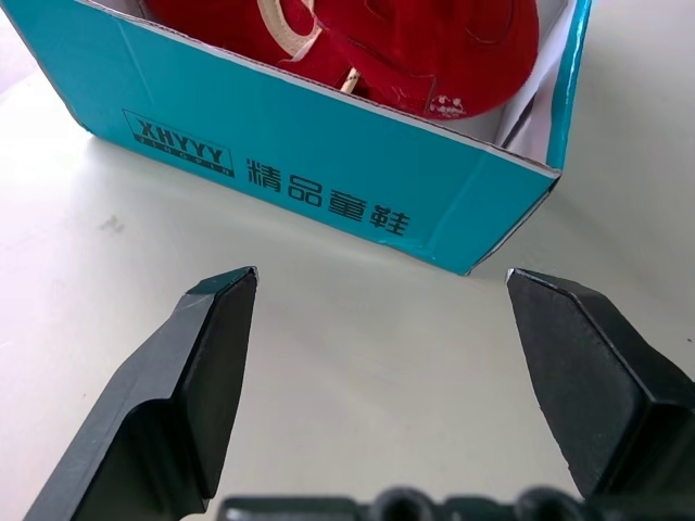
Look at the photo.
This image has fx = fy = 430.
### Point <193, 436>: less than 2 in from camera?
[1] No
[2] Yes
1

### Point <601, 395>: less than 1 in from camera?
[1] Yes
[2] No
2

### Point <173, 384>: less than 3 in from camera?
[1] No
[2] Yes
2

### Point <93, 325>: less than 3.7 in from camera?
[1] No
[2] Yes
1

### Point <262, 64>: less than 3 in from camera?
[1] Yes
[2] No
2

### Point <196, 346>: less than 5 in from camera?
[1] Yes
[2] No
1

